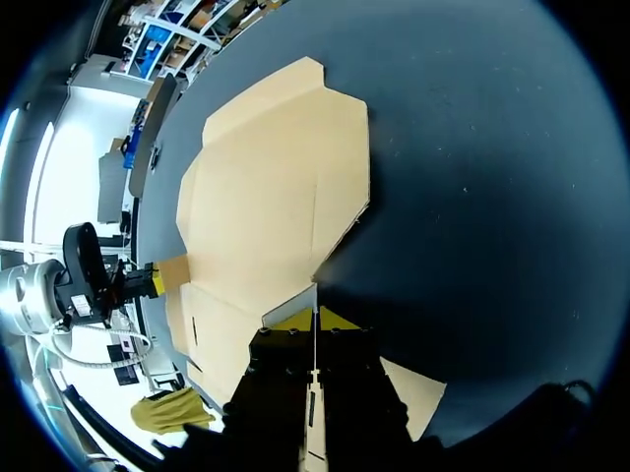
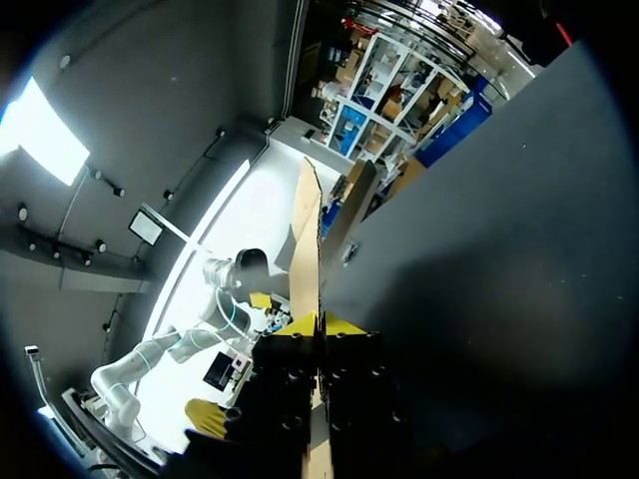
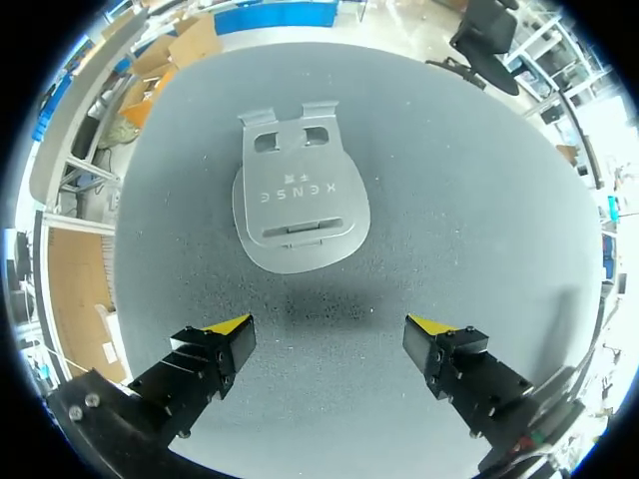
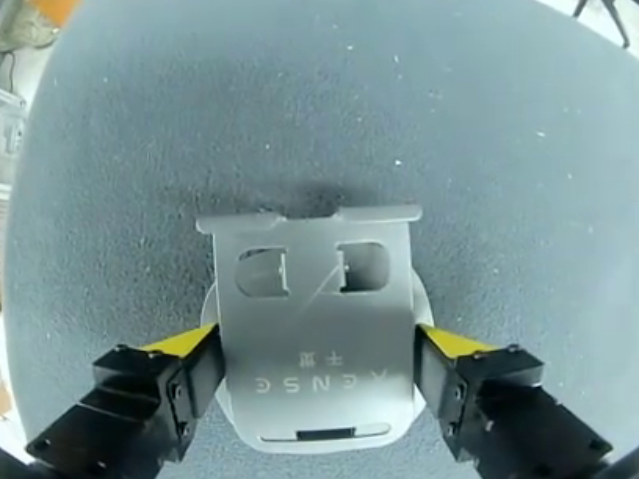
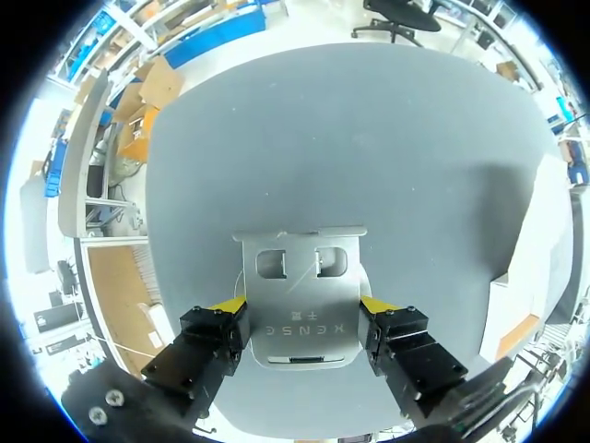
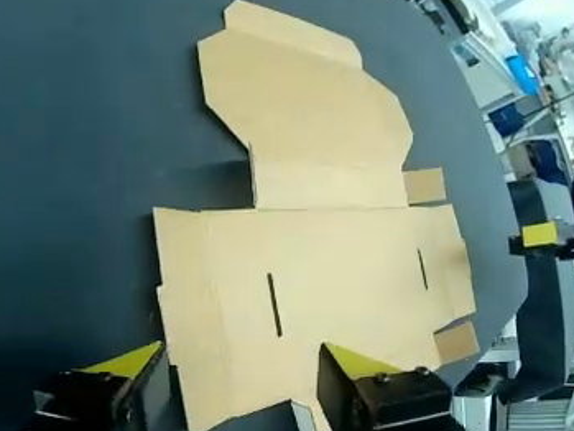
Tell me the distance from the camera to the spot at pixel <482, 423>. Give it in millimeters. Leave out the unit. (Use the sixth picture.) 1248
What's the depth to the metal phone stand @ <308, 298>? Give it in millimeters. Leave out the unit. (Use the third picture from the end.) 96
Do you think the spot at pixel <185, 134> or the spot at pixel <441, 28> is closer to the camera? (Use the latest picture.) spot at pixel <185, 134>
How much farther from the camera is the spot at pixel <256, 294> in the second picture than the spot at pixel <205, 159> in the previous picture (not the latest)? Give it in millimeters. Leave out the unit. 112
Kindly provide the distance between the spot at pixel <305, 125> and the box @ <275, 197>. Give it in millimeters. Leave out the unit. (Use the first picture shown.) 56
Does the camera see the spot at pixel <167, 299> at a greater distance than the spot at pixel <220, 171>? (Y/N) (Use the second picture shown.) N
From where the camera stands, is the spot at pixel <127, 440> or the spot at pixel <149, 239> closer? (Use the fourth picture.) spot at pixel <127, 440>
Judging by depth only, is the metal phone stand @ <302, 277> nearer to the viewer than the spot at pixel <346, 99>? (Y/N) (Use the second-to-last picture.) Y
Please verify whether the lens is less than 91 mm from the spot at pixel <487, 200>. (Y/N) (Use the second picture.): N
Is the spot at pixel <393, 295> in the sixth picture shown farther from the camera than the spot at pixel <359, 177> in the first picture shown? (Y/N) Y
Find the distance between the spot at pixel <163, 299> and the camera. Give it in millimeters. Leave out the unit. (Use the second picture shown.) 2642
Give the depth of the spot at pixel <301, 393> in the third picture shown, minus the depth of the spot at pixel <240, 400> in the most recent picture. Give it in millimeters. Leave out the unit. -78
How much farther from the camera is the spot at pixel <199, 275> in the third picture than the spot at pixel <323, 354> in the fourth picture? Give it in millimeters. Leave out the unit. 25
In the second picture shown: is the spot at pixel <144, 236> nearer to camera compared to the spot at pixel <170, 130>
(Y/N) Y
